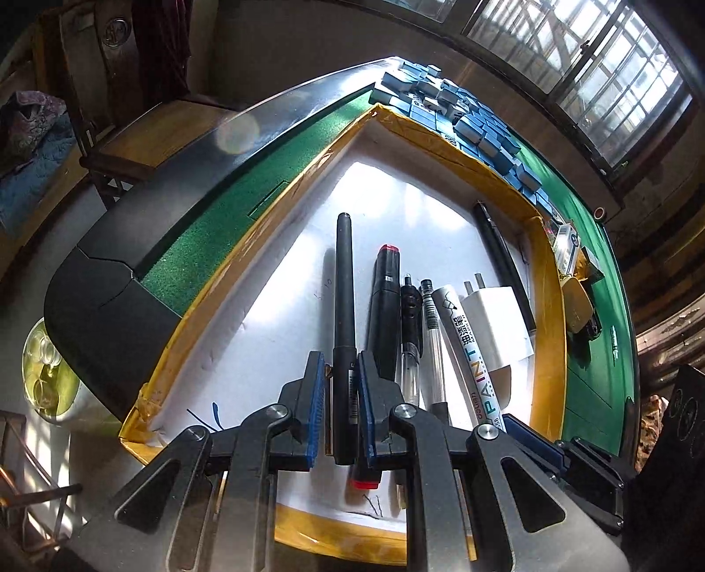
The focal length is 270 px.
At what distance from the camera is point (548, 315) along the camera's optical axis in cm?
18.6

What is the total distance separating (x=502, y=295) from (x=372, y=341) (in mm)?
104

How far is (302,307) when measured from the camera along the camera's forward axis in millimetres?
148

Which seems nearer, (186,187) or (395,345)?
(395,345)

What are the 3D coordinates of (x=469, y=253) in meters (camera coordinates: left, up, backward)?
(-0.115, 0.032, -0.218)

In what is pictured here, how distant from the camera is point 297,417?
0.248 feet

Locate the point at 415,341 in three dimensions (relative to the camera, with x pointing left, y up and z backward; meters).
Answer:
(-0.045, -0.030, -0.152)

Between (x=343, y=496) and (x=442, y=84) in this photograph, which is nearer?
(x=343, y=496)

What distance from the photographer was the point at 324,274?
0.162m

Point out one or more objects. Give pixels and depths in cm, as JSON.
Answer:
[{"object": "slim black pen", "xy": [343, 282], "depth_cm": 14.5}, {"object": "white paint marker", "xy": [467, 348], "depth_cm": 13.4}]

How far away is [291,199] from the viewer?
14.7cm

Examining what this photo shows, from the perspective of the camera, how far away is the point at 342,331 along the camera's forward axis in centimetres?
13.1

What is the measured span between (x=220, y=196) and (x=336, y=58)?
1.415 meters

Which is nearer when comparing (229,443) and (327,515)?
(229,443)

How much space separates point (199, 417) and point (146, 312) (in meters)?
0.065

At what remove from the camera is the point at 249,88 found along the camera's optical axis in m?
1.268

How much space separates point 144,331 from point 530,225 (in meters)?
0.353

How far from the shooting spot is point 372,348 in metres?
0.141
